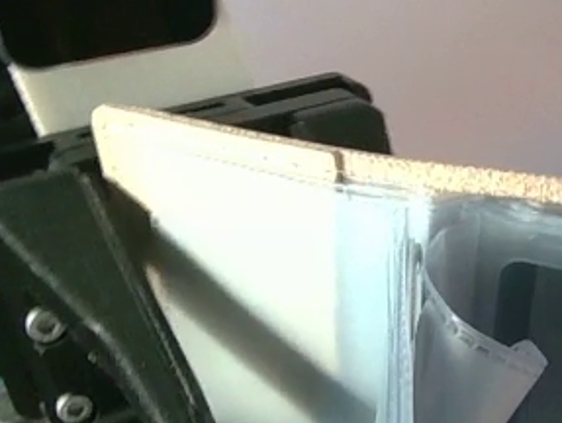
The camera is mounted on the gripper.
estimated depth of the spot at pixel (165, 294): 6.0 in
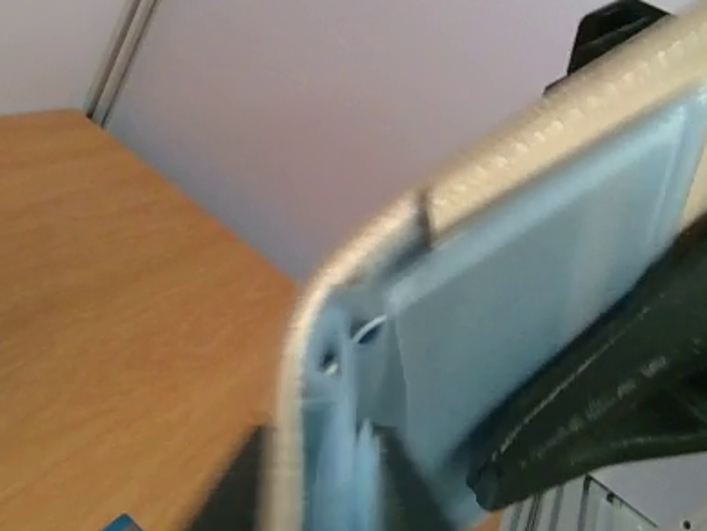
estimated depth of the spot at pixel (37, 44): 30.5 in
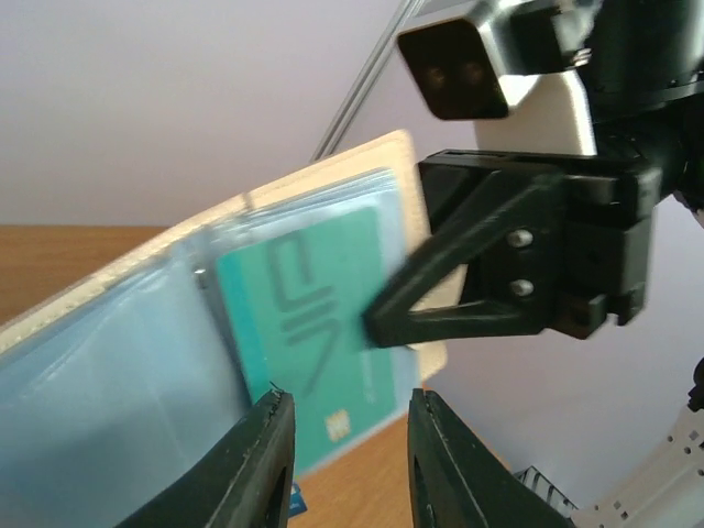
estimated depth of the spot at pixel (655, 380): 26.7 in
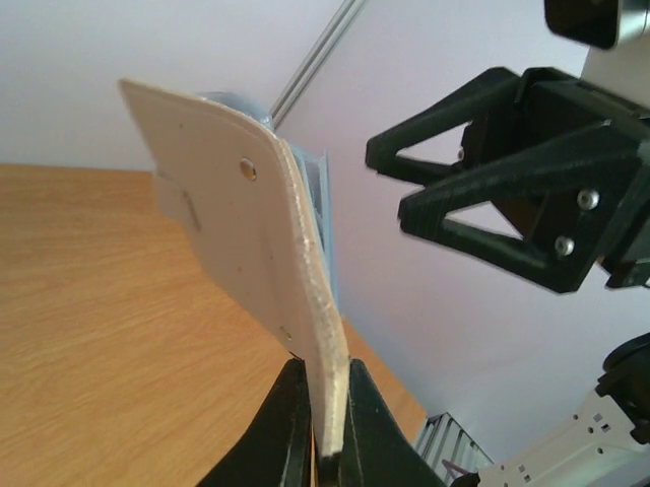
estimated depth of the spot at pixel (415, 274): 32.2 in
